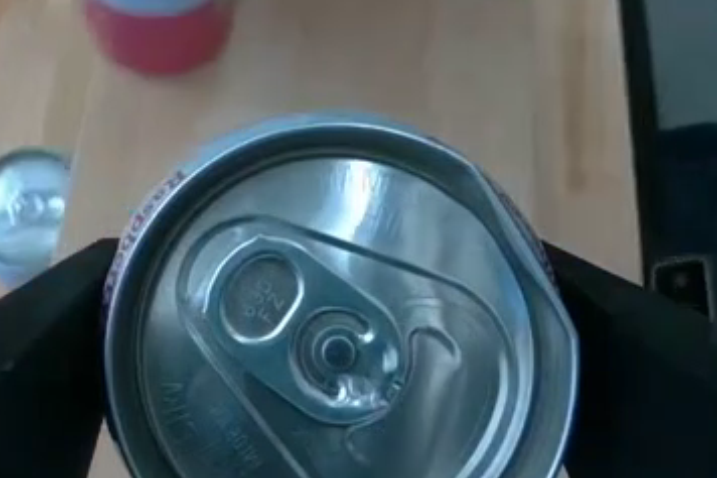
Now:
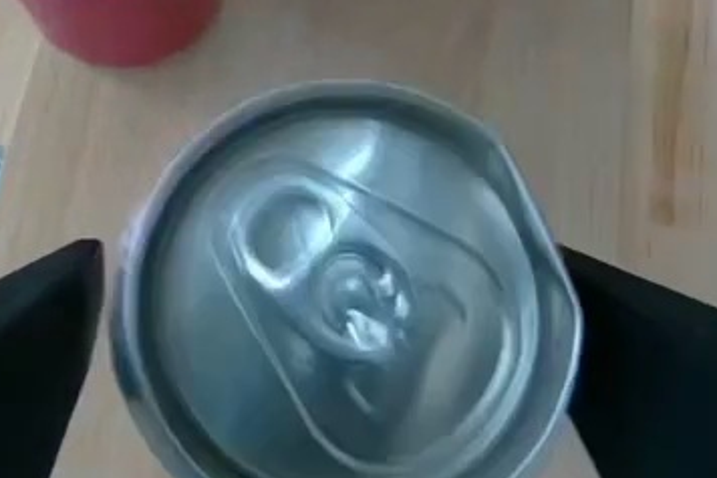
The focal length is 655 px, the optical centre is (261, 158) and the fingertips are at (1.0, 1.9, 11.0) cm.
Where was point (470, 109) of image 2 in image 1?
[429, 125]
